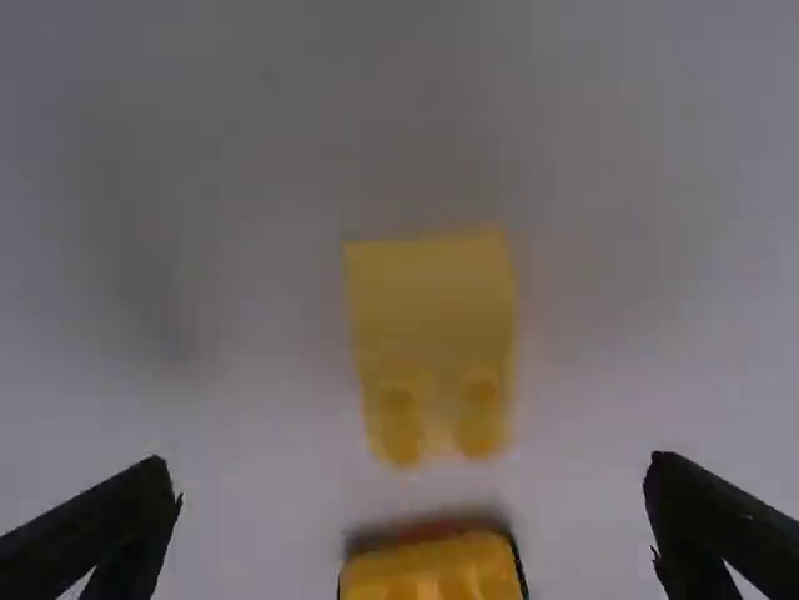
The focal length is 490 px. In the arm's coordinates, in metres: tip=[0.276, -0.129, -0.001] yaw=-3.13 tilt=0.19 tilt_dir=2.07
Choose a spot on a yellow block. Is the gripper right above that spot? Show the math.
Yellow block: pixel (431, 338)
Where the gripper would land: (400, 372)
Gap right in the picture ≈ 0.006 m
Gap up in the picture ≈ 0.016 m
Picture right, in the arm's axes = (cos(yaw), sin(yaw)) = (cos(-3.13), sin(-3.13)) = (-1.000, -0.012)
Picture up, in the arm's axes = (-sin(yaw), cos(yaw)) = (0.012, -1.000)
Move = gap right × picture right + gap up × picture up = 0.006 × (-1.000, -0.012) + 0.016 × (0.012, -1.000) = (-0.006, -0.016) m
Target = tip + move = (0.276, -0.129) + (-0.006, -0.016) = (0.270, -0.145) m
Length of the move = √((-0.006)² + (-0.016)²) = 0.017 m
Lined up (within 0.02 m)? 0.017 < 0.02, so yes
